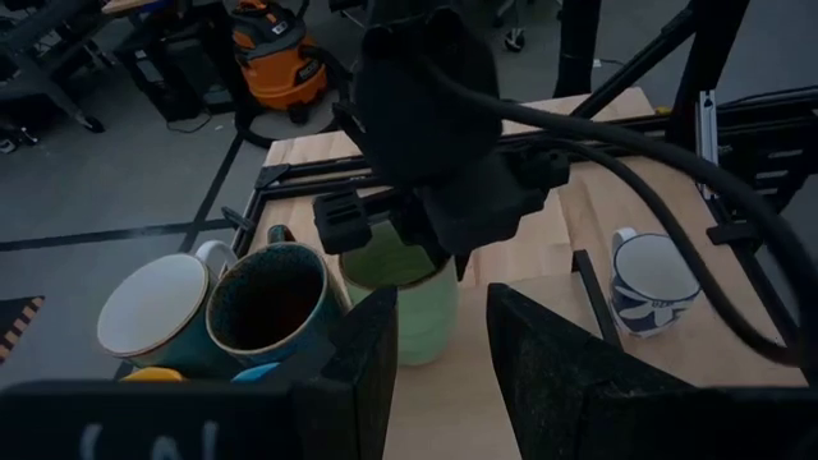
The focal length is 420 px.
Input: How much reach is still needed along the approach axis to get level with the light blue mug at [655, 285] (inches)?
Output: 11.1 in.
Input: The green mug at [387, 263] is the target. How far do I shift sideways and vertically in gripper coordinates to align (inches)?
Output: 1.2 in left, then 3.2 in down.
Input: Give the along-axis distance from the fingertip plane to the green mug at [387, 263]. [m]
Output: 0.212 m.
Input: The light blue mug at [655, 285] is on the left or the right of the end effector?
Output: Right.
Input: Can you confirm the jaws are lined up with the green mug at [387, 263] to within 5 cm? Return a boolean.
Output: False
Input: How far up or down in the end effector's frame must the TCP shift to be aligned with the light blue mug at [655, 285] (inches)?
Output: 5.4 in down.
